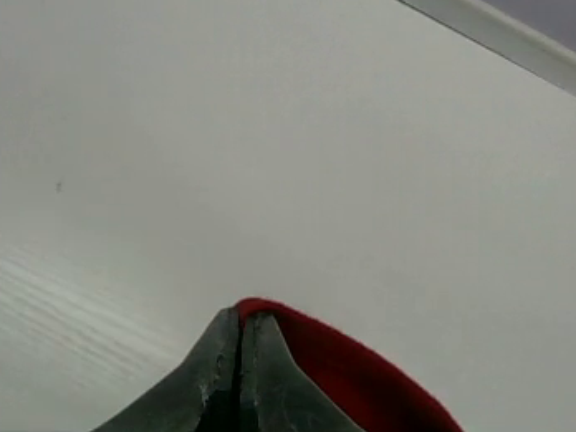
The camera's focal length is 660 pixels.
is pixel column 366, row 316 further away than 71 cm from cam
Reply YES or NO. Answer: NO.
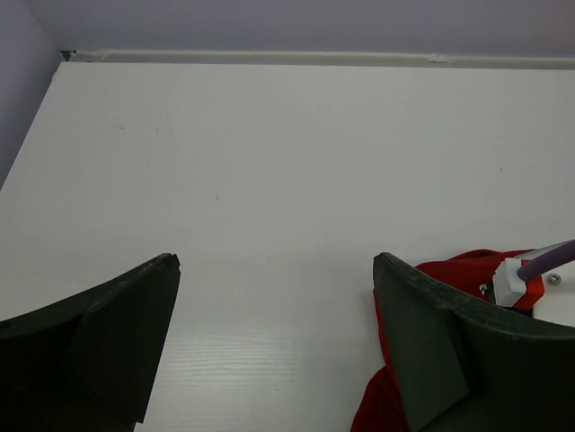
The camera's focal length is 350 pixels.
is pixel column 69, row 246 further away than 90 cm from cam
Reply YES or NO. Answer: NO.
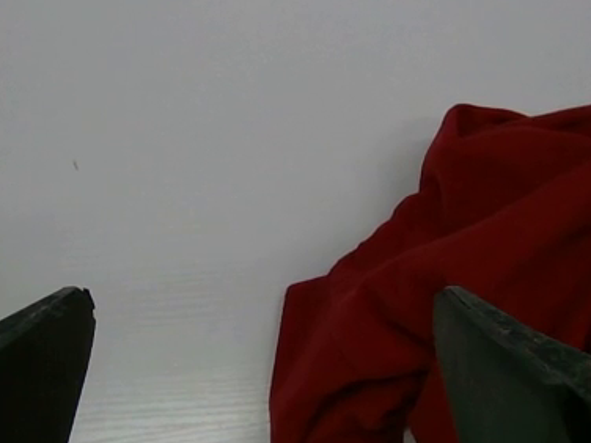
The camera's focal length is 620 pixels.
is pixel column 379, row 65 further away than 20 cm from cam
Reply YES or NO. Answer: YES.
